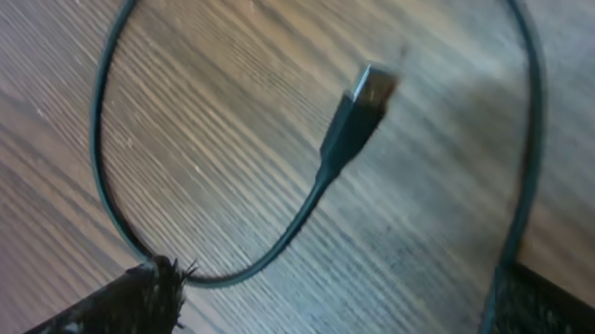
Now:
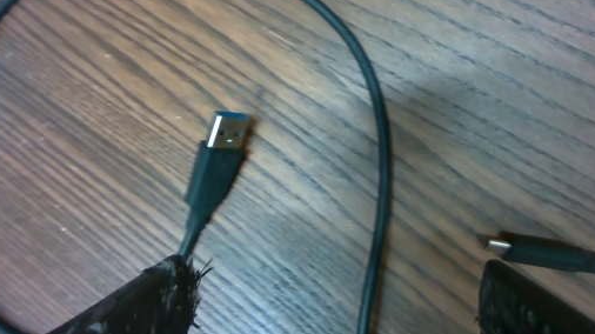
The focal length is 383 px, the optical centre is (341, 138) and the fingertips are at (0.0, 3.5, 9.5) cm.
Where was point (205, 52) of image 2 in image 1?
[349, 3]
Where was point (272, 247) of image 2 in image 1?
[401, 210]
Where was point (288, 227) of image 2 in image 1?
[421, 191]
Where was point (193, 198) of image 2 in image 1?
[328, 151]
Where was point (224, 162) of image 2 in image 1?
[363, 117]
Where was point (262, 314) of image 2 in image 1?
[382, 276]
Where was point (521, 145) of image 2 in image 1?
out of view
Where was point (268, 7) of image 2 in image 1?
out of view
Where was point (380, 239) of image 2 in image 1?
[522, 218]
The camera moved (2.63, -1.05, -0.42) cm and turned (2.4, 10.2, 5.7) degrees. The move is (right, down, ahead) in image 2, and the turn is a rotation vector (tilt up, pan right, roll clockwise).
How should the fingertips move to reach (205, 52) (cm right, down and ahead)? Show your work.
In image 1: (349, 3)
Lens distortion: small
Corrected for the turn = (349, 3) rotated by (-2.4, -10.2, -5.7) degrees = (268, 22)
Parallax in x = 268 - 205 = 63 px
Pixels from centre = 268 - 341 = -73 px
Depth = (focal length * move right - pixels from centre * move ahead) / parallax = (383 * 2.63 - (-73) * (-0.42)) / 63 = (1007.29 - 30.66) / 63 = 976.63 / 63 = 15.5 cm
Right of the camera = (x - centre x) * depth / focal length = (205 - 341) * 15.5 / 383 = -5.5 cm
Down from the camera = (y - centre y) * depth / focal length = (52 - 138) * 15.5 / 383 = -3.5 cm
From the fingertips = (right, down, depth) - fingertips = (-5.5, -3.5, 15.5) - (0.0, 3.5, 9.5) = (-5.5, -7.0, 6.0) cm
Would the fingertips close on that exact spot? no
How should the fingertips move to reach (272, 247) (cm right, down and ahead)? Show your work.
In image 1: (401, 210)
Lens distortion: small
Corrected for the turn = (401, 210) rotated by (-2.4, -10.2, -5.7) degrees = (340, 223)
Parallax in x = 340 - 272 = 68 px
Pixels from centre = 340 - 341 = -1 px
Depth = (focal length * move right - pixels from centre * move ahead) / parallax = (383 * 2.63 - (-1) * (-0.42)) / 68 = (1007.29 - 0.42) / 68 = 1006.87 / 68 = 14.8 cm
Right of the camera = (x - centre x) * depth / focal length = (272 - 341) * 14.8 / 383 = -2.7 cm
Down from the camera = (y - centre y) * depth / focal length = (247 - 138) * 14.8 / 383 = 4.2 cm
From the fingertips = (right, down, depth) - fingertips = (-2.7, 4.2, 14.8) - (0.0, 3.5, 9.5) = (-2.7, 0.7, 5.3) cm
Would the fingertips close on that exact spot? no
